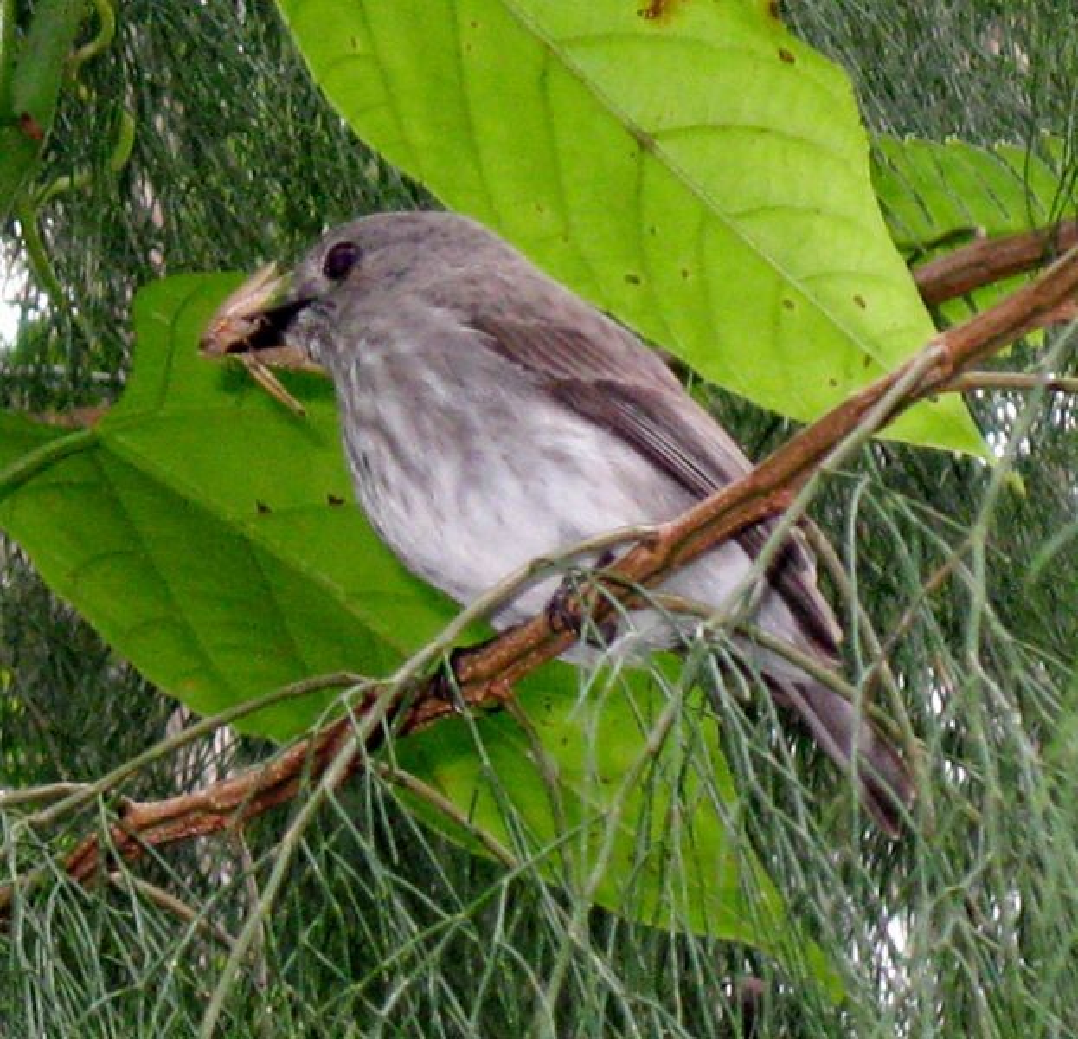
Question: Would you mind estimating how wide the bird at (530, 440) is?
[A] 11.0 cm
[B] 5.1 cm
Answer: [B] 5.1 cm

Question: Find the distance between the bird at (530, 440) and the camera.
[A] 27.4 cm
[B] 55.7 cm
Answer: [B] 55.7 cm

